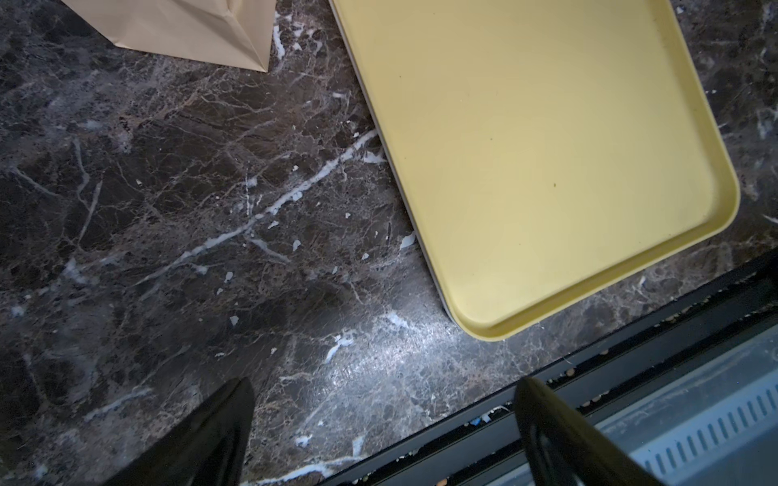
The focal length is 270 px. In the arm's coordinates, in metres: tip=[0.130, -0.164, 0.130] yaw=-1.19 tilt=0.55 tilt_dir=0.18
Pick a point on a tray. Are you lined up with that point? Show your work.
Tray: pixel (560, 163)
Where the gripper would land: (365, 316)
Gap right in the image ≈ 0.163 m
Gap up in the image ≈ 0.117 m
Image right, in the arm's axes = (cos(yaw), sin(yaw)) = (cos(-1.19), sin(-1.19)) = (0.372, -0.928)
Image up, in the arm's axes = (-sin(yaw), cos(yaw)) = (0.928, 0.372)
Move = gap right × image right + gap up × image up = 0.163 × (0.372, -0.928) + 0.117 × (0.928, 0.372) = (0.169, -0.108) m
New position = tip + move = (0.130, -0.164) + (0.169, -0.108) = (0.299, -0.272) m
Length of the move = √(0.169² + (-0.108)²) = 0.201 m
Lined up (within 0.02 m)? 0.201 ≥ 0.02, so no
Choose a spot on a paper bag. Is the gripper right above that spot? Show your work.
Paper bag: pixel (212, 31)
Where the gripper would land: (365, 316)
Gap right in the image ≈ -0.104 m
Gap up in the image ≈ 0.185 m
Image right, in the arm's axes = (cos(yaw), sin(yaw)) = (cos(-1.19), sin(-1.19)) = (0.372, -0.928)
Image up, in the arm's axes = (-sin(yaw), cos(yaw)) = (0.928, 0.372)
Move = gap right × image right + gap up × image up = -0.104 × (0.372, -0.928) + 0.185 × (0.928, 0.372) = (0.133, 0.165) m
New position = tip + move = (0.130, -0.164) + (0.133, 0.165) = (0.263, 0.001) m
Length of the move = √(0.133² + 0.165²) = 0.212 m
Lined up (within 0.02 m)? 0.212 ≥ 0.02, so no
